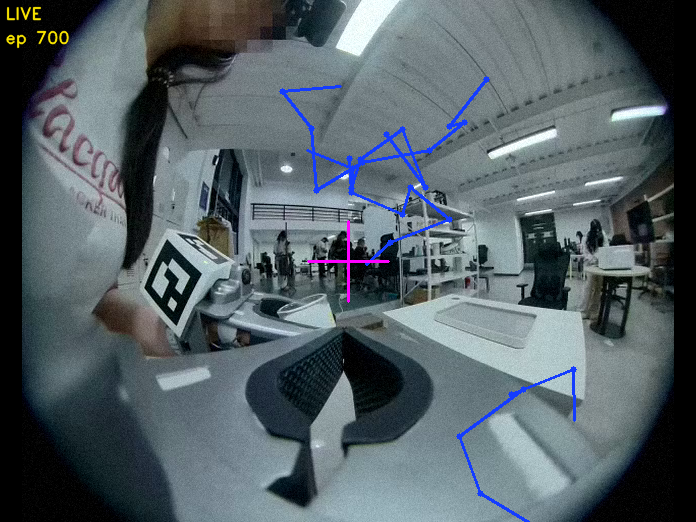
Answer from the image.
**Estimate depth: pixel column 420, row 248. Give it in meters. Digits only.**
1.82

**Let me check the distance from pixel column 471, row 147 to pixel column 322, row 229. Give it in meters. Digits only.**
5.52

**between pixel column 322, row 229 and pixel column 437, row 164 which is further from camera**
pixel column 322, row 229

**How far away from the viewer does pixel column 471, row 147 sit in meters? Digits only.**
1.53

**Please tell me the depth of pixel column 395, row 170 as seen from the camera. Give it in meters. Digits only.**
2.12

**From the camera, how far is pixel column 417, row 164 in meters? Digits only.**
2.06

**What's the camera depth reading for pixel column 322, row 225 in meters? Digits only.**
6.26

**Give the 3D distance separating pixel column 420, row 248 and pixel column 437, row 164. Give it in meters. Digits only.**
1.54

